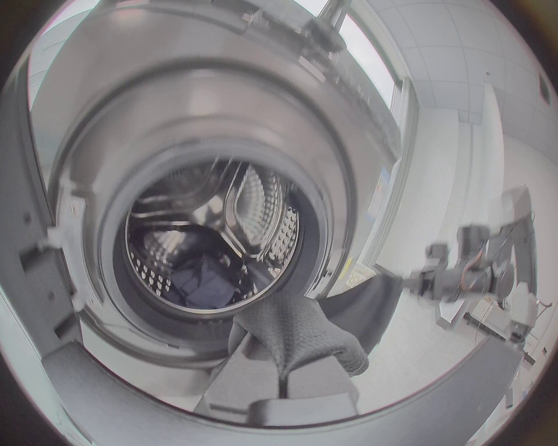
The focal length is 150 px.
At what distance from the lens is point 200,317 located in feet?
0.796

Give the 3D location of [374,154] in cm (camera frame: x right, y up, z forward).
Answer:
(16.7, 11.8, 22.4)

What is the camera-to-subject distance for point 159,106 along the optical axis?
8.3 centimetres

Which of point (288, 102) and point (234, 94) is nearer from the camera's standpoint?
point (234, 94)

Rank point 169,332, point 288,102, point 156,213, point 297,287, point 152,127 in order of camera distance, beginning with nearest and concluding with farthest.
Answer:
1. point 152,127
2. point 288,102
3. point 169,332
4. point 297,287
5. point 156,213

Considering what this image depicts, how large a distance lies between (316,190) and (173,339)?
30.1cm

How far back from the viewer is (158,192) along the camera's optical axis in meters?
0.319

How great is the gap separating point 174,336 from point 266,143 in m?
0.294

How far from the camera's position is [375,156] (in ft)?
0.750

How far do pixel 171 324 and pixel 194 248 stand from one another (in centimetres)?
25.5

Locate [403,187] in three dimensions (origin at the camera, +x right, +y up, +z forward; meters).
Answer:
(1.769, 0.496, 1.740)

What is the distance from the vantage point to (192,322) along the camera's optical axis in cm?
22.2

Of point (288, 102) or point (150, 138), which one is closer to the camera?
point (150, 138)

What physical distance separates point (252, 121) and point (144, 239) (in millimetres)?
427

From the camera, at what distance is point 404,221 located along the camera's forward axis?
1.778 m

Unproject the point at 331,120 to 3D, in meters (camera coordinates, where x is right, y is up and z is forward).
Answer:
(0.064, 0.124, 0.158)

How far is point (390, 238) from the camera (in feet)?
6.248

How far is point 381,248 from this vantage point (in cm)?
192.3

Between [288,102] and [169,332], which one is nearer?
[288,102]

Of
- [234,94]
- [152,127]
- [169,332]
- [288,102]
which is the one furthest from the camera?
[169,332]

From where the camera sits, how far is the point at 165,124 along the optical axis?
0.301ft

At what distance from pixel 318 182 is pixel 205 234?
36.3 centimetres

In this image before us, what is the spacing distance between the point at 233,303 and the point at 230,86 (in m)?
0.372
